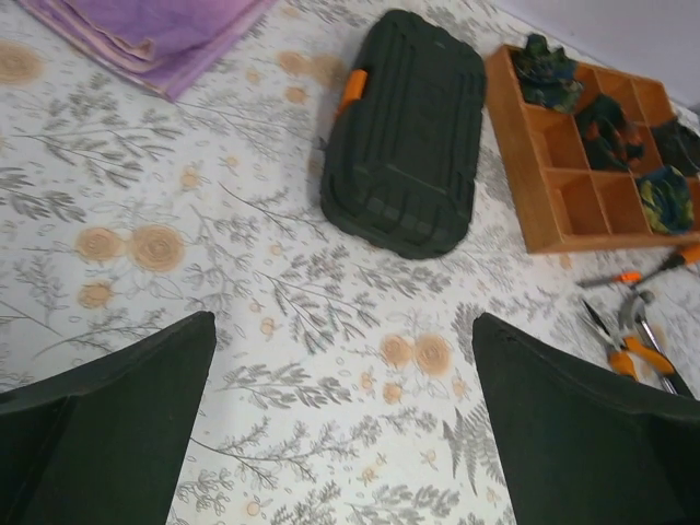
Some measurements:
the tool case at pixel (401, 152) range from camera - 14.7 inches
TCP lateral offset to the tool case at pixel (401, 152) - right by 1.9 inches
